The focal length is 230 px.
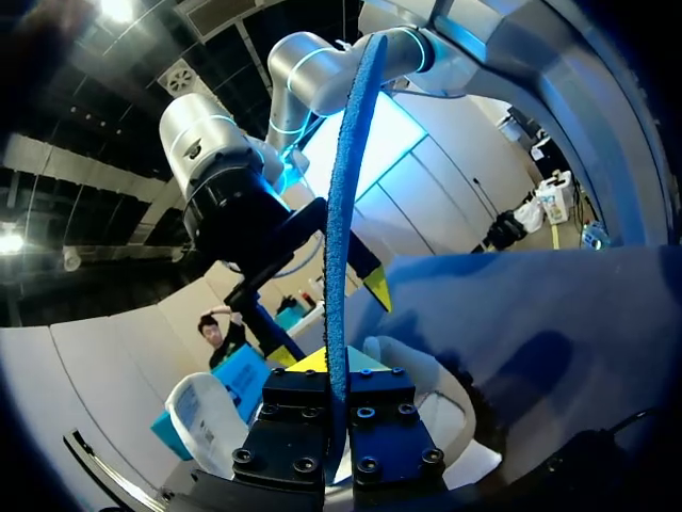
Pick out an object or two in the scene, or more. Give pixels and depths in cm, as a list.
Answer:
- insole [341,213]: 6.9 cm

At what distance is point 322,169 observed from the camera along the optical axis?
174.0 centimetres

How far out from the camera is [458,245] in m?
2.041

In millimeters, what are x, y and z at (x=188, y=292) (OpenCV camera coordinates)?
(-1930, 401, 2395)

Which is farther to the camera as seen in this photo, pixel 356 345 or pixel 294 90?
pixel 356 345

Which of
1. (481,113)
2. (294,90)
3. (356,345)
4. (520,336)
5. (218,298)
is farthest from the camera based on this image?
(218,298)

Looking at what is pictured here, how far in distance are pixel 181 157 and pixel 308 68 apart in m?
0.263

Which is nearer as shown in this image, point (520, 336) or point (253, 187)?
point (253, 187)

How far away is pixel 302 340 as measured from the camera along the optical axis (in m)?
0.862

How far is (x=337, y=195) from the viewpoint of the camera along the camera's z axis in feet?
0.221

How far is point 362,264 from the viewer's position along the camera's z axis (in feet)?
0.572

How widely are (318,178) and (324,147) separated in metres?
0.272

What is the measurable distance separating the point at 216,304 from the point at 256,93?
12.775ft

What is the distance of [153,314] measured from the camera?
1888 mm

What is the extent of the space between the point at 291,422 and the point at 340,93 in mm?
412

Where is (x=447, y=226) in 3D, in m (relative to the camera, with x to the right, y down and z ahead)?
(1.062, -0.342, 2.029)

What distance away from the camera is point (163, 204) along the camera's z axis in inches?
144.94

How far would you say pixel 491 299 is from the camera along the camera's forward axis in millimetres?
245
